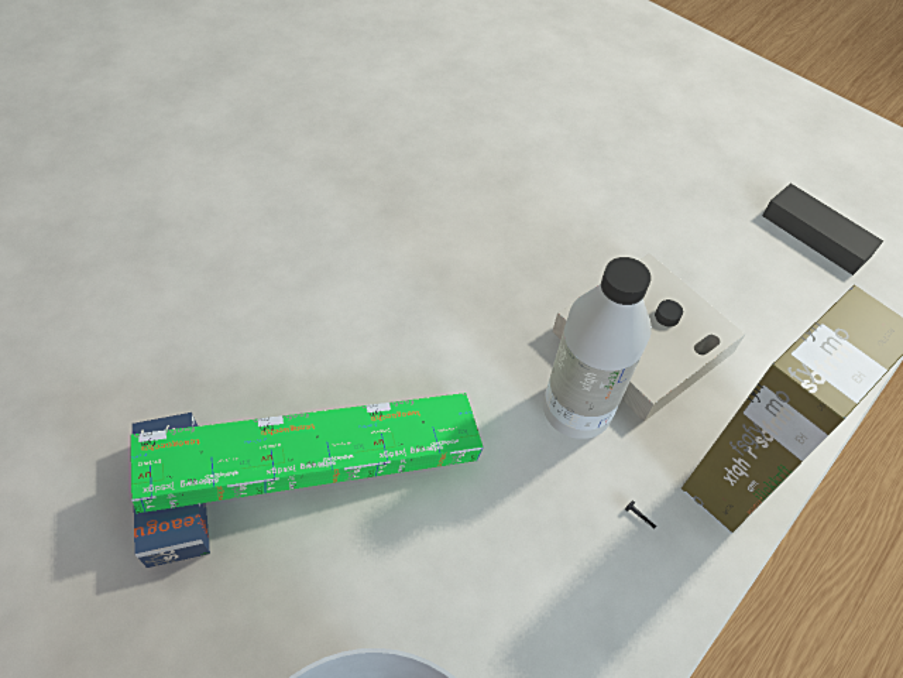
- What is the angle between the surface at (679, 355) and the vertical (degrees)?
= 90
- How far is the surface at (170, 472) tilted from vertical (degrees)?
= 82
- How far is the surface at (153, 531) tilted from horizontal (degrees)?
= 0
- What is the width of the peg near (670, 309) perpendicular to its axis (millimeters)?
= 22
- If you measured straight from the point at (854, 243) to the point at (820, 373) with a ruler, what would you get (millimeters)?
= 345
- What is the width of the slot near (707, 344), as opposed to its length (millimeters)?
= 12
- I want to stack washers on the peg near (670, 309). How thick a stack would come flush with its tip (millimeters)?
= 10
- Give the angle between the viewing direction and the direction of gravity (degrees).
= 35
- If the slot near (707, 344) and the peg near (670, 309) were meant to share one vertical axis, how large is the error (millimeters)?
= 41
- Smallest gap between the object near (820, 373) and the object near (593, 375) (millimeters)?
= 73
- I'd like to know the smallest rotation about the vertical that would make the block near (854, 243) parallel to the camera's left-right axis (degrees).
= 46
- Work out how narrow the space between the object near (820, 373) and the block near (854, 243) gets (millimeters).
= 212
